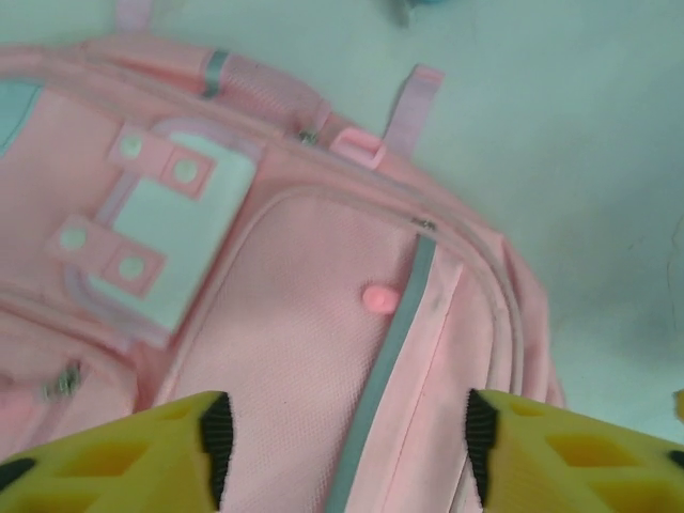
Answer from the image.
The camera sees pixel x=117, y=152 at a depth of 26 centimeters.
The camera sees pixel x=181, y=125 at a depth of 27 centimeters.
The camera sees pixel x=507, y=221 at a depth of 34 centimeters.
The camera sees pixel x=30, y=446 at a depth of 21 centimeters.
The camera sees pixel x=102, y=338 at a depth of 23 centimeters.
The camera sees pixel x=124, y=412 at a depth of 22 centimeters.
